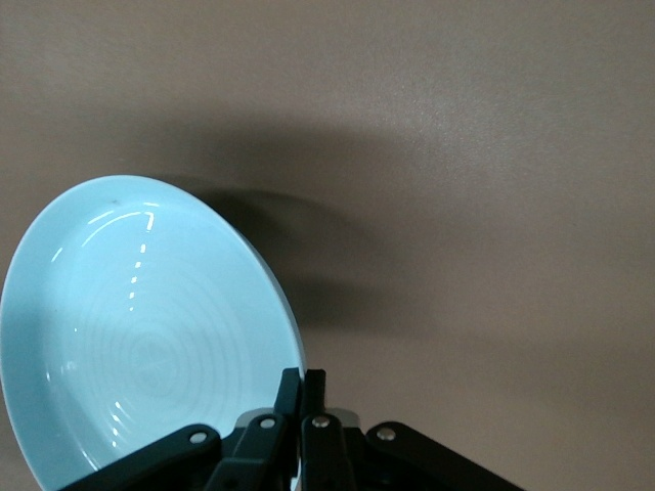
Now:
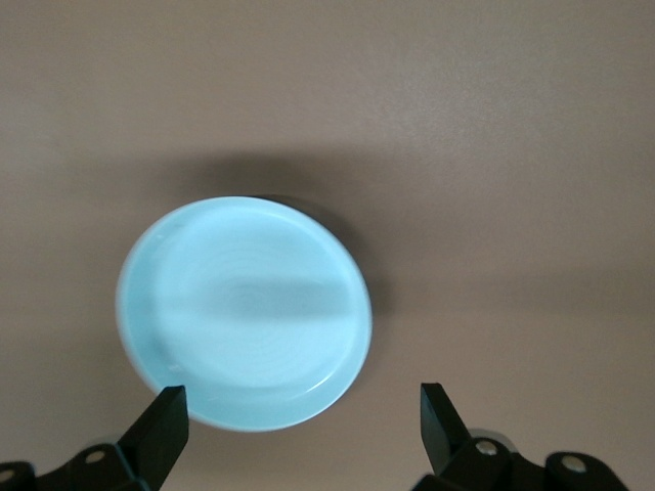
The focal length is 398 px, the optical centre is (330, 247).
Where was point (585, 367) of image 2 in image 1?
[582, 460]
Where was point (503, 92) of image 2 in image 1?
[571, 100]
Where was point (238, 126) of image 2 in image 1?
[223, 66]
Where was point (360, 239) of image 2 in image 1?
[347, 246]
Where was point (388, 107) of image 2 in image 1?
[420, 86]
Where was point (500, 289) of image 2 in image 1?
[504, 346]
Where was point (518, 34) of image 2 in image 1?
[612, 26]
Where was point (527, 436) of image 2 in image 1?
out of view
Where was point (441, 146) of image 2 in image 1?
[476, 152]
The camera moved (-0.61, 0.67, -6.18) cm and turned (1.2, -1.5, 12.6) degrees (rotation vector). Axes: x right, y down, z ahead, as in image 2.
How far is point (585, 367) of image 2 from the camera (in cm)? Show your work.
In image 1: (582, 460)
Lens distortion: small
Without the rotation = (582, 460) rotated by (-1.2, 1.5, -12.6) degrees = (642, 412)
Shift in x = 642 - 585 = 57 px
Pixels from centre = 642 - 330 = 312 px
Depth = (focal length × move right - pixels from centre × move ahead) / shift = (398 × (-0.61) - 312 × (-6.18)) / 57 = (-242.78 - (-1928.16)) / 57 = 1685.38 / 57 = 29.6 cm
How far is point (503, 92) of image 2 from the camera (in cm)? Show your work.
In image 1: (571, 100)
Lens distortion: small
Without the rotation = (571, 100) rotated by (-1.2, 1.5, -12.6) degrees = (546, 57)
Shift in x = 546 - 503 = 43 px
Pixels from centre = 546 - 330 = 216 px
Depth = (focal length × move right - pixels from centre × move ahead) / shift = (398 × (-0.61) - 216 × (-6.18)) / 43 = (-242.78 - (-1334.88)) / 43 = 1092.1 / 43 = 25.4 cm
